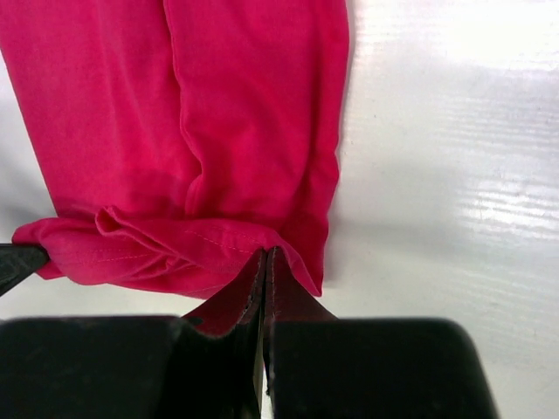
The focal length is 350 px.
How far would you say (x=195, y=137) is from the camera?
0.170 m

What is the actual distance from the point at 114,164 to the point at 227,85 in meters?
0.091

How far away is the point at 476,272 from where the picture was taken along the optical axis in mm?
165

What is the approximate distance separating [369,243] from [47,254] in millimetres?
201

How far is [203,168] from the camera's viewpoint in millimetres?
175

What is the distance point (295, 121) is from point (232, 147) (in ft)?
0.113

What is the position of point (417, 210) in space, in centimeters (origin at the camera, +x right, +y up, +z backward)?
(6.5, 0.1, -16.4)

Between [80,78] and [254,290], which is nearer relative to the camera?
[254,290]

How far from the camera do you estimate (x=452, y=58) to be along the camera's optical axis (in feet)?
0.452

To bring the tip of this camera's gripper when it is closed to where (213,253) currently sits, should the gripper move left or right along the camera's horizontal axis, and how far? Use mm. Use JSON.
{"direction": "left", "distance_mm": 30}

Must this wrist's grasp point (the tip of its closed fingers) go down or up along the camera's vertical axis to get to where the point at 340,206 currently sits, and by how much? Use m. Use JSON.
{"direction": "up", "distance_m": 0.022}

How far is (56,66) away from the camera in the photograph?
0.197 metres

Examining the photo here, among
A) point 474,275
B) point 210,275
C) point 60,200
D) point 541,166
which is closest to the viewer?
point 541,166

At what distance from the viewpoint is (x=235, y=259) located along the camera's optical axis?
17.4 cm

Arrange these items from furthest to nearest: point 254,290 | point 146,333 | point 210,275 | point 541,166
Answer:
point 210,275
point 541,166
point 254,290
point 146,333

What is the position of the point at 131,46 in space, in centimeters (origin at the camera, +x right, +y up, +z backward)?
(-7.3, 8.1, -16.7)

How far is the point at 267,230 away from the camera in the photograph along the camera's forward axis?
0.172m

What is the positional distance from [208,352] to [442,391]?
2.8 centimetres

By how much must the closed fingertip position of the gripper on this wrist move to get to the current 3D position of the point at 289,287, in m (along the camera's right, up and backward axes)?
(0.008, -0.002, 0.051)

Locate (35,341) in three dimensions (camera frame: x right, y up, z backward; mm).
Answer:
(-24, -12, -33)

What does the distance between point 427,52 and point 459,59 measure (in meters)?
0.013

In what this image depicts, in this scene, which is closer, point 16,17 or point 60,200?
point 16,17

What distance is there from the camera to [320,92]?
0.505ft

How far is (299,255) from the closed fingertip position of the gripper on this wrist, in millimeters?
31

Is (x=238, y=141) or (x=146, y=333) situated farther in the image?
(x=238, y=141)

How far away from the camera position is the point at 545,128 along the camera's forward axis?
0.446 ft

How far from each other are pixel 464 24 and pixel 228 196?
0.421 feet
